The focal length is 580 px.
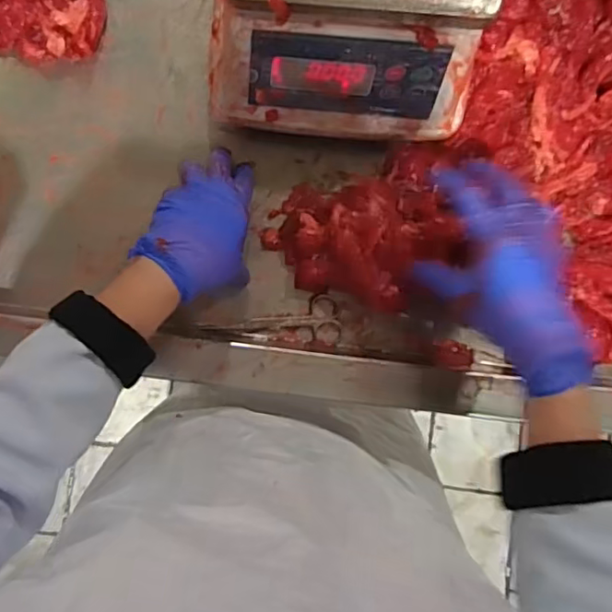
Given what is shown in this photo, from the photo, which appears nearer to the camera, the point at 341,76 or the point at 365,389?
the point at 341,76

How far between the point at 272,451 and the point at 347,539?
132 mm

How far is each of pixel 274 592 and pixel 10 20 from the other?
533 millimetres

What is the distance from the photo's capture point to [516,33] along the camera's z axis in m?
0.539

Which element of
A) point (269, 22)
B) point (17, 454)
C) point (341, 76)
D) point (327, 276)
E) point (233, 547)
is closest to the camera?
point (233, 547)

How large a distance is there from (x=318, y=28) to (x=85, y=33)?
23.8 cm

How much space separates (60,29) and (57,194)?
158 millimetres

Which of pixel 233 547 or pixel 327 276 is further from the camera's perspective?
pixel 327 276

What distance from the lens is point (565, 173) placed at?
1.842ft

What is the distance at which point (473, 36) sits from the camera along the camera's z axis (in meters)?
0.458

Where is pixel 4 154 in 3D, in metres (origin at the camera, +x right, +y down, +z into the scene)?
(-0.299, -0.149, 0.531)

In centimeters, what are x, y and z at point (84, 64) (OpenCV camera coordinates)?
(-22.5, -24.5, 54.2)

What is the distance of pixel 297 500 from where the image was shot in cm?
31.5

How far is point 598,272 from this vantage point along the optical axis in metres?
0.559

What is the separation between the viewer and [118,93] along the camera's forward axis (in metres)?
0.545

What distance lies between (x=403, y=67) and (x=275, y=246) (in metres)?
0.196

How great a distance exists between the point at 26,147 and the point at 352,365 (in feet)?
1.236

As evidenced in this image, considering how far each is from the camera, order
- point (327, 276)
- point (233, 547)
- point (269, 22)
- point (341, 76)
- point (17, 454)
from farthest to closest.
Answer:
point (327, 276) → point (341, 76) → point (269, 22) → point (17, 454) → point (233, 547)

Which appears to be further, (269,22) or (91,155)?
(91,155)

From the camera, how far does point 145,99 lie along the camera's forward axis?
0.549m

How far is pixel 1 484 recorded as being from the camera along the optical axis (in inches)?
13.90

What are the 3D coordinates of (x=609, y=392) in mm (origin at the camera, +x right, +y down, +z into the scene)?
(257, 69, 549)

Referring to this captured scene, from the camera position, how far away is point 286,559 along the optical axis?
243 millimetres
